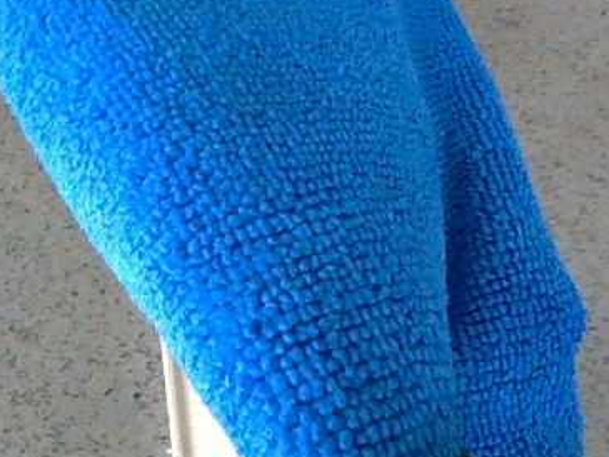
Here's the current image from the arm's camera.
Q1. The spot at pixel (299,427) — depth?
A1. ~6.5 centimeters

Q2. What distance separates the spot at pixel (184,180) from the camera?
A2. ~7.7 centimeters

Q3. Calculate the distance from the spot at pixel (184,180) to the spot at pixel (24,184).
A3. ~23.2 centimeters

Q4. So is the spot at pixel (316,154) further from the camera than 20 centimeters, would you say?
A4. No

